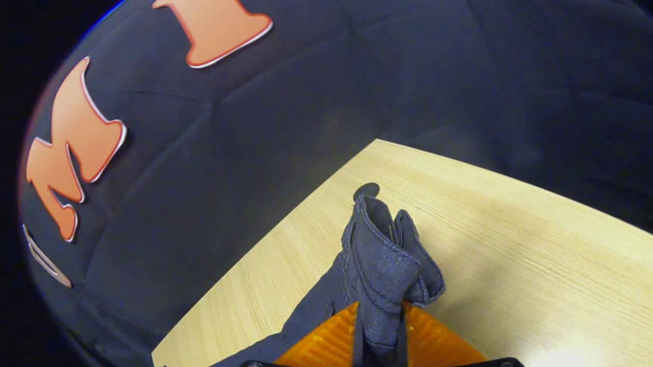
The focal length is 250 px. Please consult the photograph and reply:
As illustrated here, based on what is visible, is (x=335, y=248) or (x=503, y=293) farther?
(x=335, y=248)

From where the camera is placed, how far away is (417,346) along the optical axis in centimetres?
7.9

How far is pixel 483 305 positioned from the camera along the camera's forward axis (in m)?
0.182

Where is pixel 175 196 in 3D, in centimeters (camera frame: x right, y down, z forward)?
(-31.8, 2.0, 43.6)

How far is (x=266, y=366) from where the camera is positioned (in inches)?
2.50

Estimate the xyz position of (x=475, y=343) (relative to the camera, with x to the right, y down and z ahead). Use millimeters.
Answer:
(138, 178, 154)

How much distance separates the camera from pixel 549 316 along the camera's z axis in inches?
4.76

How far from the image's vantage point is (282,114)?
0.467 metres

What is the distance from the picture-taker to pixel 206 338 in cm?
39.8

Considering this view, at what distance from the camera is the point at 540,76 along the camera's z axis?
0.348 meters

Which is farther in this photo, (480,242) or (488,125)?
(488,125)

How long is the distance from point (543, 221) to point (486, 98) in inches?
17.25

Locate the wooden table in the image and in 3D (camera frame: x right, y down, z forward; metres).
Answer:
(534, 244), at (0.232, 0.075, 0.193)

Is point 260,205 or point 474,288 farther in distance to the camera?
point 260,205

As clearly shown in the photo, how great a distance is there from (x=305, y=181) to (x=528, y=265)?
0.474 m

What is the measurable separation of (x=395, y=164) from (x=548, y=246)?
349mm

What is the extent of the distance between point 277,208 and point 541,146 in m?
0.756

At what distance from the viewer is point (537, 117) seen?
0.439 metres
